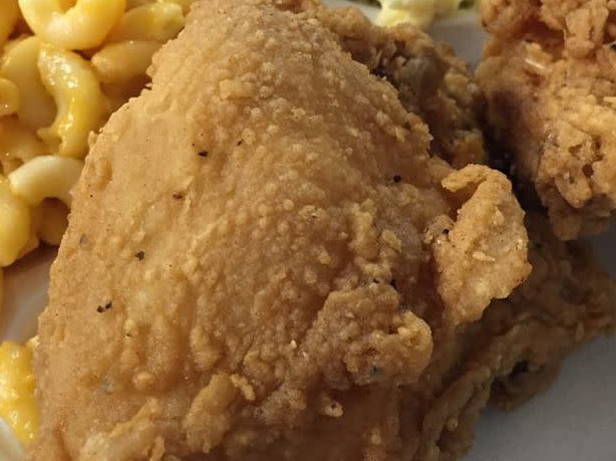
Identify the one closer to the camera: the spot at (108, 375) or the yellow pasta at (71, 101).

the spot at (108, 375)

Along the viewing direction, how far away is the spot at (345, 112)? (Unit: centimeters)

25.7 cm

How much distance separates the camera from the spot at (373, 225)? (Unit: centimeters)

24.6 cm

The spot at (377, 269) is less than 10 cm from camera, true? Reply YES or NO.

NO

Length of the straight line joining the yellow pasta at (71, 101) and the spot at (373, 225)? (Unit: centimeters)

9.8 cm

